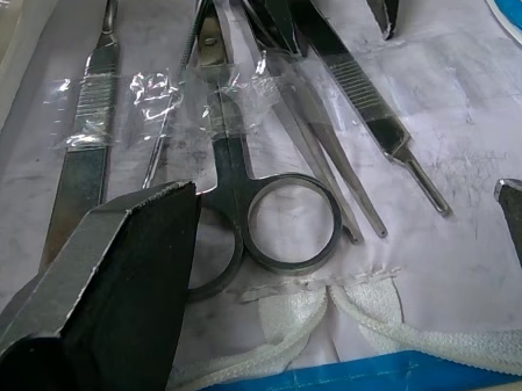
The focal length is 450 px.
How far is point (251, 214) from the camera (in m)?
0.105
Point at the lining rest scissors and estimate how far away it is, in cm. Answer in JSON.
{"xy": [235, 197], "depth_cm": 10.5}
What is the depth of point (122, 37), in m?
0.150
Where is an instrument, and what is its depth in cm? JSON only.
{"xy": [80, 192], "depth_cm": 10.4}
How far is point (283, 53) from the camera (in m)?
0.141
